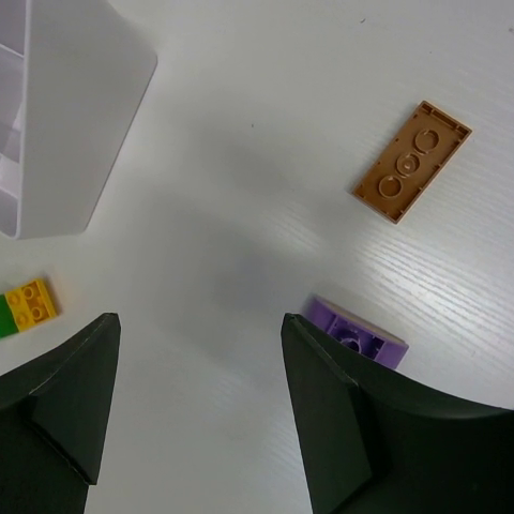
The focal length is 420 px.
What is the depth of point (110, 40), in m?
0.23
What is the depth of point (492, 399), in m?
0.25
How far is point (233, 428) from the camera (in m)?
0.29
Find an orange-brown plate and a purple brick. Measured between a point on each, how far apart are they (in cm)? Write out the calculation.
Orange-brown plate: pixel (413, 161), depth ≈ 24.6 cm
Purple brick: pixel (356, 335), depth ≈ 24.6 cm
Offset across the image ≈ 10.8 cm
Depth offset = 24.6 - 24.6 = 0.0 cm
Distance = sqrt(offset across the image^2 + depth offset^2) = sqrt(10.8^2 + 0.0^2) = 10.8 cm
